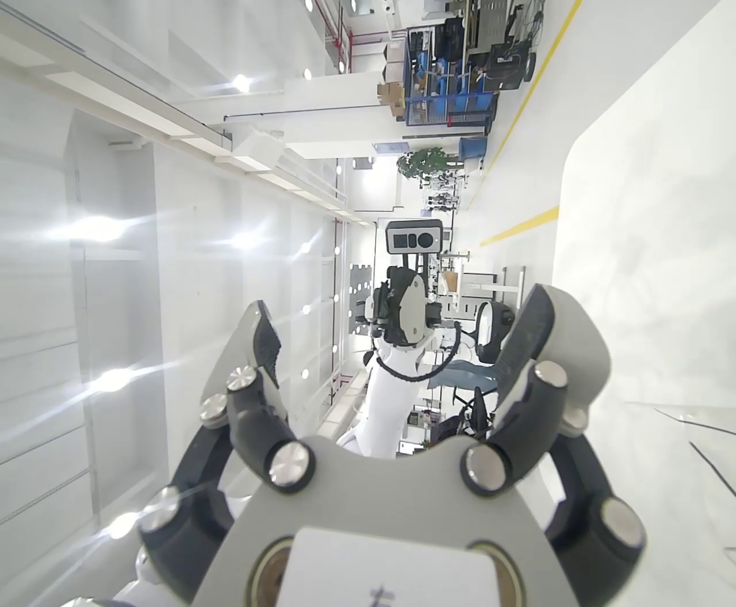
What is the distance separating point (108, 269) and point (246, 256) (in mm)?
1788

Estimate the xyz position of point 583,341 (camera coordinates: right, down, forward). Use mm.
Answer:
(55, 17, 73)

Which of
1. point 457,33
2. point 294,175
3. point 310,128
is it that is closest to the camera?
point 457,33

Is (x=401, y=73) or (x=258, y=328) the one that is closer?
(x=258, y=328)

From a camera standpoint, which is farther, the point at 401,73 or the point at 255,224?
the point at 255,224

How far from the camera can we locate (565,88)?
6.557 ft

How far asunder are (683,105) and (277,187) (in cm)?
616.8

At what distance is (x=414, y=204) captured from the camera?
7192 mm

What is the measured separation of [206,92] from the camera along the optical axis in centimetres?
397.9

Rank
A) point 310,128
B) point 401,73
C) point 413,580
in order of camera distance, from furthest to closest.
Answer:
point 310,128
point 401,73
point 413,580

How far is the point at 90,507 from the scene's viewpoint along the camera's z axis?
297.1 cm

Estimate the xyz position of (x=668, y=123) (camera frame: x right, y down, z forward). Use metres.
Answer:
(0.275, -0.158, 0.252)

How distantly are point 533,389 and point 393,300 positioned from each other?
13.4cm

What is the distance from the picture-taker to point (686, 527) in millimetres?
194

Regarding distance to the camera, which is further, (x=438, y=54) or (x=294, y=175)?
(x=294, y=175)

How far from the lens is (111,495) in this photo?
125.18 inches

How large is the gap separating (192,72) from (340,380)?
6.937 meters

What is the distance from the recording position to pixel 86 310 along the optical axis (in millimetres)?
3049

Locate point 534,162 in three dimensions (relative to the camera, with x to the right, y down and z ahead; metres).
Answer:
(1.433, -1.208, 2.539)

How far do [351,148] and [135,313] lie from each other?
14.699 ft

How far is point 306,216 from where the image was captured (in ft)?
20.420

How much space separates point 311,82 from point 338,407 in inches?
289.24

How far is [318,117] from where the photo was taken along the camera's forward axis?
16.101 ft
